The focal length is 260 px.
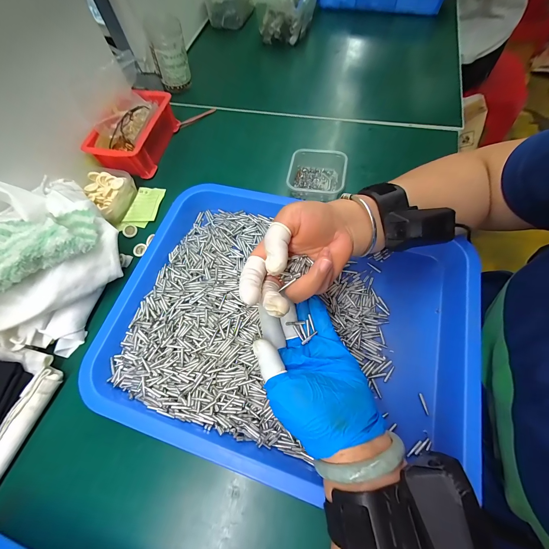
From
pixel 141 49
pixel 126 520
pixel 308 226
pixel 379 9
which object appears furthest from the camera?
pixel 379 9

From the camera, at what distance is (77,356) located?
1.024 ft

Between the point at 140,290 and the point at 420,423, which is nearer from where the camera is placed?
the point at 420,423

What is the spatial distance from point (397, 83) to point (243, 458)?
99.6cm

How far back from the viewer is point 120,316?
310mm

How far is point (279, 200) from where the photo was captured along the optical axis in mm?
347

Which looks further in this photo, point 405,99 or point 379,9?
point 405,99

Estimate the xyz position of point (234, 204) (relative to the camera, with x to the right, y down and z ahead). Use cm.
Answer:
(-5.7, -10.0, 36.8)

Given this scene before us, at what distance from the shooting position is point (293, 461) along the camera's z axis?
0.767 ft

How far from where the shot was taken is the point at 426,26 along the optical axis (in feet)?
2.067

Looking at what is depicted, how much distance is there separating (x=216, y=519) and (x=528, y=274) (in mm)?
356

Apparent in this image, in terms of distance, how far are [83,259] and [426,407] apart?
403 millimetres

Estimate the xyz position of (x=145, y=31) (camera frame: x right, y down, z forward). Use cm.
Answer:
(-22.3, -41.9, 44.6)

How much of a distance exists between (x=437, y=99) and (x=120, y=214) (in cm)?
99.5

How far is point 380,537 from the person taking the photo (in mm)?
152

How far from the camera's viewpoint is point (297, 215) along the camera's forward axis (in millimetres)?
212

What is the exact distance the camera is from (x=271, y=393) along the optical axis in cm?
19.5

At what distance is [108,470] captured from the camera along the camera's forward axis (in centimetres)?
26.4

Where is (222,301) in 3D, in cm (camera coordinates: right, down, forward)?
(-6.3, 3.3, 31.2)

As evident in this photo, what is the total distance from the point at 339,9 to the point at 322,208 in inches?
28.54

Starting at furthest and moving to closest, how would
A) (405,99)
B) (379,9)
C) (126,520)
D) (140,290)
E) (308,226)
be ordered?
(405,99)
(379,9)
(140,290)
(126,520)
(308,226)

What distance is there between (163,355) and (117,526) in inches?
6.17

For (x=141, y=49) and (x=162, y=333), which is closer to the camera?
(x=162, y=333)
